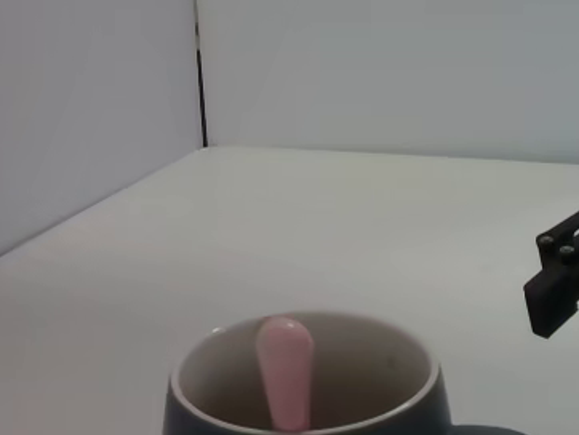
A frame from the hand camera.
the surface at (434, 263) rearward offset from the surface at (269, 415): 28.6 centimeters
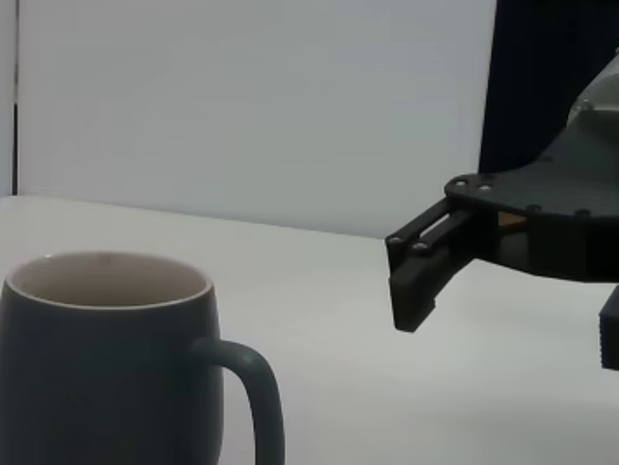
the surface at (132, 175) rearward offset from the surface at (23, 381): 52.3 centimeters
